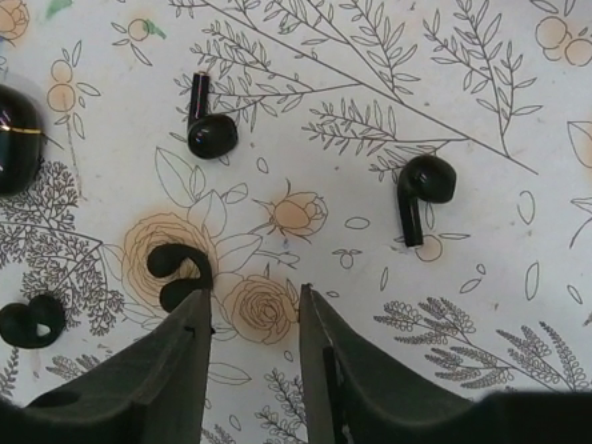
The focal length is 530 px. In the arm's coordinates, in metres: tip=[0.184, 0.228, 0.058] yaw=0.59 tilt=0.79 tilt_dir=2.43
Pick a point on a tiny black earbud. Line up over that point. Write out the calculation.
Tiny black earbud: pixel (32, 326)
Spot straight below the gripper: (289, 273)
Offset right in the image ≈ -0.108 m
Offset up in the image ≈ -0.027 m
Image right, in the arm's axes = (cos(yaw), sin(yaw)) = (cos(0.59), sin(0.59)) = (0.831, 0.556)
Image up, in the arm's axes = (-sin(yaw), cos(yaw)) = (-0.556, 0.831)
Move = offset right × image right + offset up × image up = -0.108 × (0.831, 0.556) + (-0.027) × (-0.556, 0.831) = (-0.075, -0.082) m
Target = tip + move = (0.184, 0.228) + (-0.075, -0.082) = (0.109, 0.146) m
Length of the move = √((-0.075)² + (-0.082)²) = 0.111 m
Lined up already (within 0.02 m)? 0.111 ≥ 0.02, so no
